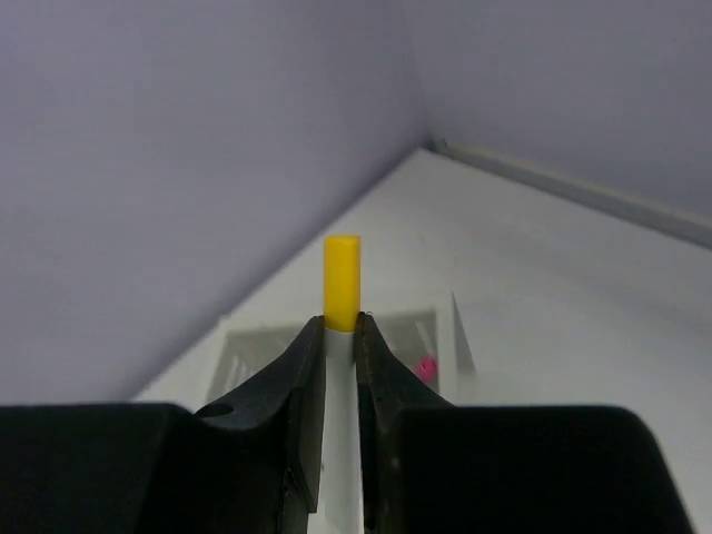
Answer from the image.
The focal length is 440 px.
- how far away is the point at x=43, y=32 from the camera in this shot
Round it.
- 0.34m
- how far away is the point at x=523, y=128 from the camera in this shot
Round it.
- 0.53m
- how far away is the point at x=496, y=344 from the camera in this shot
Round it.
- 0.40m
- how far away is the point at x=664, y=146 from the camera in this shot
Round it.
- 0.41m
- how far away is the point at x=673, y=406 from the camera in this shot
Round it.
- 0.33m
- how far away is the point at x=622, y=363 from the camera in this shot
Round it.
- 0.36m
